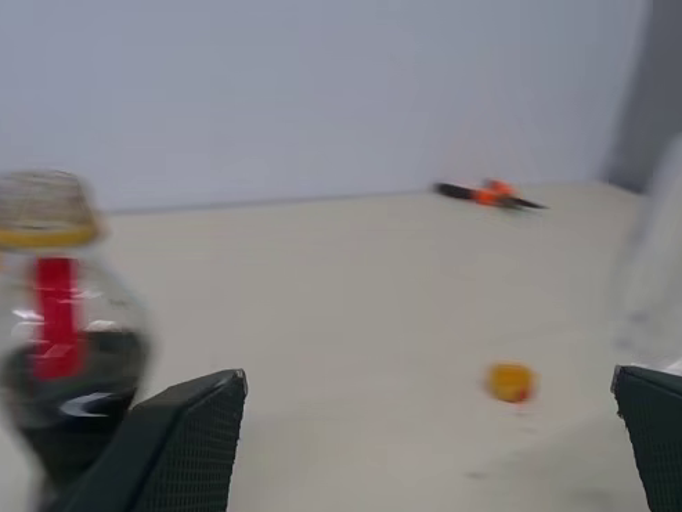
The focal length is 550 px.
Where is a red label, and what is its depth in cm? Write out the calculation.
Location: (60, 345)
Edge pixels: (58, 258), (58, 377)
Apparent size = 377 - 258 = 119 px
Physical size ~ 3.7 cm
Depth = focal length * physical size / apparent size = 550 * 3.7 / 119 = 17.1 cm
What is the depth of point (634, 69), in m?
0.840
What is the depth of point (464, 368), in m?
0.377
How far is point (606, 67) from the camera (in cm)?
83.3
